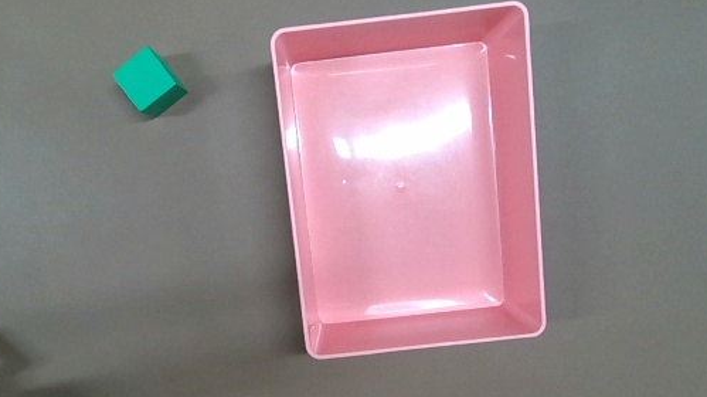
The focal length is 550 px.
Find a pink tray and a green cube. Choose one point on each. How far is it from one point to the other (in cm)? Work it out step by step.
Pink tray: pixel (408, 135), depth ≈ 61.4 cm
Green cube: pixel (146, 80), depth ≈ 56.8 cm
Offset in the image plane ≈ 28.3 cm
Depth offset = 61.4 − 56.8 = 4.6 cm
Straight-line distance = √(offset in the image plane² + depth offset²) = √(28.3² + 4.6²) = 28.7 cm
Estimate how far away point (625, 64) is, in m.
0.599
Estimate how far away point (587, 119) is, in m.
0.609
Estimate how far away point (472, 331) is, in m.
0.577
